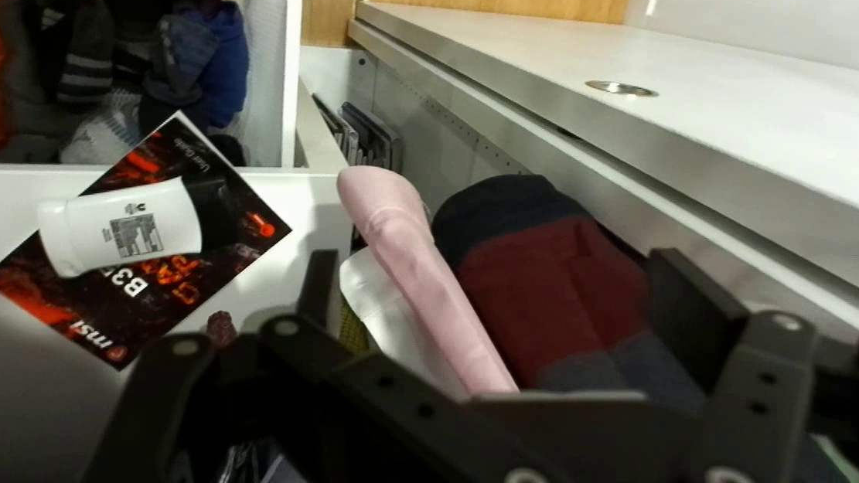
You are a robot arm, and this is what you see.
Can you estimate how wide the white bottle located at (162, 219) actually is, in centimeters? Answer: About 6.0 cm.
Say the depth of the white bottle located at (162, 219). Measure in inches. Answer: Around 17.9 in.
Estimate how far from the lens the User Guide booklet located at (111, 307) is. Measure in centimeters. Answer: It's roughly 50.6 cm from the lens.
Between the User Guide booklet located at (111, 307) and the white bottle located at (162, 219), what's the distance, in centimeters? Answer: About 11.5 cm.
